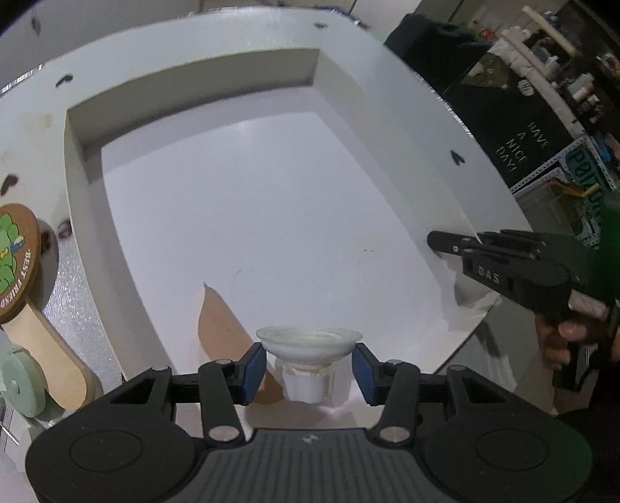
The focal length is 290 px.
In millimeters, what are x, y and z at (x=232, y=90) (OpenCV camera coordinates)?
(-79, -195, 240)

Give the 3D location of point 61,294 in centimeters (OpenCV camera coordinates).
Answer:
(-18.3, 0.9, 15.5)

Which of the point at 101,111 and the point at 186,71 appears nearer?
the point at 101,111

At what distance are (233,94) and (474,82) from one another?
56.54 inches

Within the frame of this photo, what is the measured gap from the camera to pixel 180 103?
8.58 inches

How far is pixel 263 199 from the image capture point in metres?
0.220

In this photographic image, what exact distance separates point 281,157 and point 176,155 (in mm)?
92

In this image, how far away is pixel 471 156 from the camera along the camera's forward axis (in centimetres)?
34.0

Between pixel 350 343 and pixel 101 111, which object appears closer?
pixel 350 343

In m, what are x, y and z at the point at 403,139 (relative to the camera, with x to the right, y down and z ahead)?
(0.086, -0.131, 0.232)

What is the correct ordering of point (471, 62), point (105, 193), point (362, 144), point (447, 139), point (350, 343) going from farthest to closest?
point (471, 62) → point (447, 139) → point (362, 144) → point (105, 193) → point (350, 343)

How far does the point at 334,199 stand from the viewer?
0.240m

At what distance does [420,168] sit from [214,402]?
0.245m

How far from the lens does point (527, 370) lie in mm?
263

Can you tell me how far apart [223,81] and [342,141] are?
13.6 centimetres

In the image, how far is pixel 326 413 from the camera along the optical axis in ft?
0.613

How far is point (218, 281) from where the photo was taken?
0.630 ft

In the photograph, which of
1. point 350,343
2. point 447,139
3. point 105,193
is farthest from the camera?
point 447,139

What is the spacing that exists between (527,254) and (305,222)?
0.565 feet

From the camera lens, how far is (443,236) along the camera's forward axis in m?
0.237

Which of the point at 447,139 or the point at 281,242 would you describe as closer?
the point at 281,242

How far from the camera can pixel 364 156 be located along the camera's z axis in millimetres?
268

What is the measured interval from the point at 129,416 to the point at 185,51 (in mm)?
397
